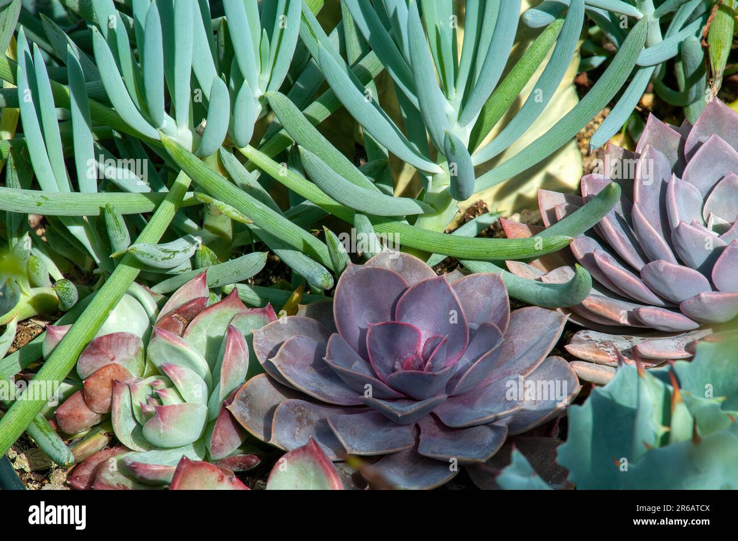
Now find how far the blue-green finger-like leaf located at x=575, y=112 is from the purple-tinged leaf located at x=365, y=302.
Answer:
12.3 cm
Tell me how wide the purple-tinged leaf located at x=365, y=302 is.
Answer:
3.4 cm
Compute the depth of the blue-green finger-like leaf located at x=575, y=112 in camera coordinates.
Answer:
40.7 cm
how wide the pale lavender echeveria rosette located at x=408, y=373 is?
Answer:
13.3 cm
